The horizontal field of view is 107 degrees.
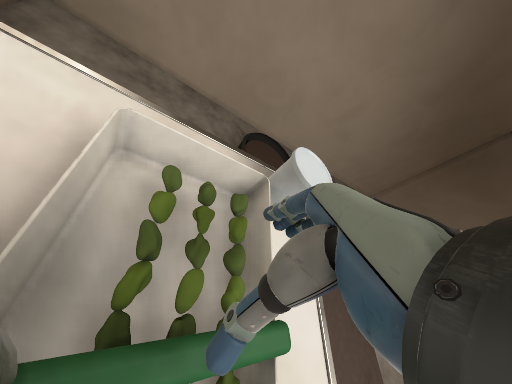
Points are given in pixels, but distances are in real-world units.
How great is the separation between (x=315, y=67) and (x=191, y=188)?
5.408 feet

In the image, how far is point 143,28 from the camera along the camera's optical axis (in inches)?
51.24

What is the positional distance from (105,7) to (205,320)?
1.897 meters

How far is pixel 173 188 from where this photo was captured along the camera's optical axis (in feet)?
0.626

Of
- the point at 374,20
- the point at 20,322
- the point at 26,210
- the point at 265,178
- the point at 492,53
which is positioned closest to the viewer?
the point at 20,322

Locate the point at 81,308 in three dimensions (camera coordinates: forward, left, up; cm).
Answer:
(15.4, 14.1, -9.4)

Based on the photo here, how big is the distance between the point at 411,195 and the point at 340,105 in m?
1.657

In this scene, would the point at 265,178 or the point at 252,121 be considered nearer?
the point at 265,178

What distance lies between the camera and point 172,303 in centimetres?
19.1

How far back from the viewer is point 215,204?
279 mm

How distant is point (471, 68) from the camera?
1.475 meters

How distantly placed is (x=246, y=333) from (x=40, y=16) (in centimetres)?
192.7

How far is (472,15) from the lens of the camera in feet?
4.028

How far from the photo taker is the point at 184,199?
25.3 cm

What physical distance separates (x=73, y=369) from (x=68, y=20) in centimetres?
194.8

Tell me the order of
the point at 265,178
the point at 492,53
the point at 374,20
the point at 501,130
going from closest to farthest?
the point at 265,178 → the point at 374,20 → the point at 492,53 → the point at 501,130

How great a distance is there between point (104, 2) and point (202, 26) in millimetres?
604

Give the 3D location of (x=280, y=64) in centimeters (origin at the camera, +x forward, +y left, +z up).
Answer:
(146.9, -18.9, 98.4)

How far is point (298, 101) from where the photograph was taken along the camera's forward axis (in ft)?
5.598

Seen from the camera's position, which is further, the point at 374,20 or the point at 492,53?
the point at 492,53

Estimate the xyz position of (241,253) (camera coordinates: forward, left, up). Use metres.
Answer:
(0.199, 0.015, -0.064)

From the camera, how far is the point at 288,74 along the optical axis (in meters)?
1.526
